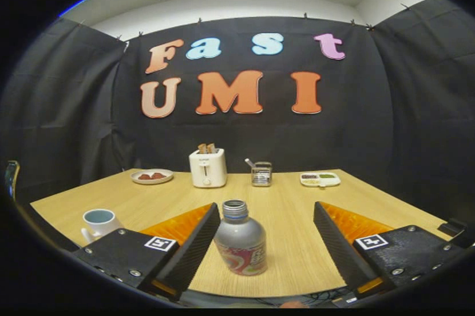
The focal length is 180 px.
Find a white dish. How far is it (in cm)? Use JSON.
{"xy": [319, 179], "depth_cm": 75.1}
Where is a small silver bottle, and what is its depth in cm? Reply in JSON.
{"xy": [240, 240], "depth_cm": 20.2}
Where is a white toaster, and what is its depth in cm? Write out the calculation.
Pixel: (208, 167)
Edges: (190, 170), (226, 167)
Span in pixels = √((226 - 190)² + (170 - 167)²) = 36 px
True span ≈ 14.7 cm
Distance from the camera = focal length · true span / span in pixels = 180 · 14.7 / 36 = 73.5 cm
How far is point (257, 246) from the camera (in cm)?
21.0
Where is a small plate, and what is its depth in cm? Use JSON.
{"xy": [151, 175], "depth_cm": 78.4}
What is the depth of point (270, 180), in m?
0.74
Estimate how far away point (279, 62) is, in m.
0.97
